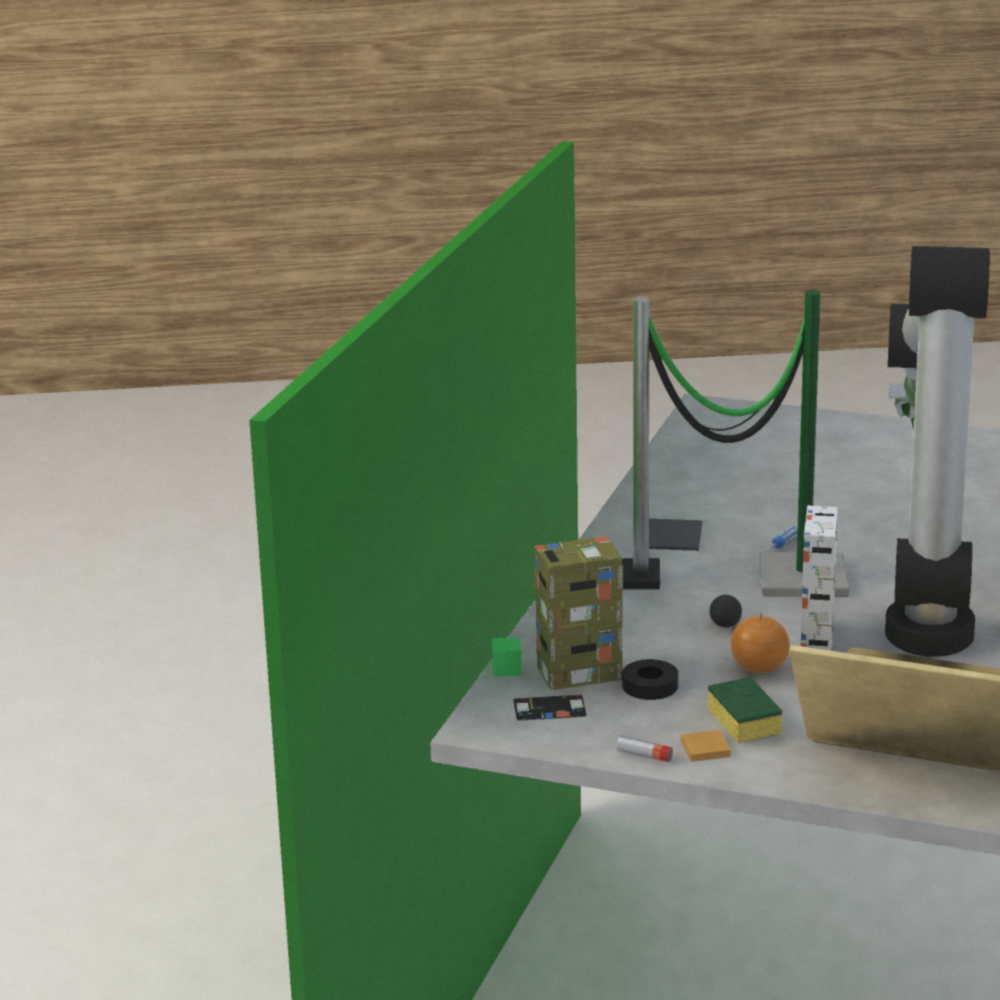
Work out how far the block at (506, 657) is from the screwdriver at (783, 538). Report lengths in cm.
52 cm
distance camera the battery at (644, 748)
Report lengths in cm.
284 cm
Estimate how far from the lens the block at (506, 657) is. Report lengths in cm.
303 cm
The screwdriver at (783, 538) or the point at (179, 70): which one is farther away from the camera?
the point at (179, 70)
